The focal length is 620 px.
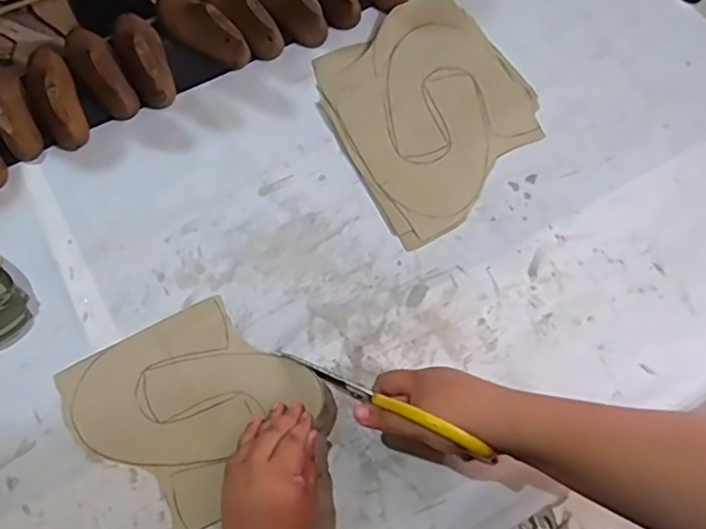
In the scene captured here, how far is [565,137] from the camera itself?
0.73 metres

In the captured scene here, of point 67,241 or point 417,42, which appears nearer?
point 67,241

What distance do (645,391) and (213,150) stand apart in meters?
0.51

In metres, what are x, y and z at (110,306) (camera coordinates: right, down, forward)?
(-0.254, 0.043, 0.617)

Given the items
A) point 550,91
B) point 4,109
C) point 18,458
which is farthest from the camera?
point 550,91

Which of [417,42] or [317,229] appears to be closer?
[317,229]

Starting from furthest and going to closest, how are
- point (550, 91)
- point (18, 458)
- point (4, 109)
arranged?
point (550, 91) > point (4, 109) > point (18, 458)

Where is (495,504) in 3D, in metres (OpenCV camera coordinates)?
(0.126, 0.217, 0.571)

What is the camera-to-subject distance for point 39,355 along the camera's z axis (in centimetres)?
58.6

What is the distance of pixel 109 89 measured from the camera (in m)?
0.67

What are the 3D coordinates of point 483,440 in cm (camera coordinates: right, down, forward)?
(9.8, 13.6, 48.5)

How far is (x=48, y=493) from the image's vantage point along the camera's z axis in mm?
544

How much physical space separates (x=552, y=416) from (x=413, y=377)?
0.13 metres

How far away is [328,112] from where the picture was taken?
2.357ft

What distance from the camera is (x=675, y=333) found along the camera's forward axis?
651mm

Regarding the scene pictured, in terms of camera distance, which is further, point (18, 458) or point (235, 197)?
point (235, 197)

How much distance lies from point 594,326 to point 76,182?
569 millimetres

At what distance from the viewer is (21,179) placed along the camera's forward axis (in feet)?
2.17

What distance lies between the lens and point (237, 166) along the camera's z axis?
686 millimetres

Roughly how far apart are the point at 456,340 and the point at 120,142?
43.2 cm

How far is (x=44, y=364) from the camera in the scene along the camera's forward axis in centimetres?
58.4

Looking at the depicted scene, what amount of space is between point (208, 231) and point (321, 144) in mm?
164

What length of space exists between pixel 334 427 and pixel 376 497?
0.242 ft
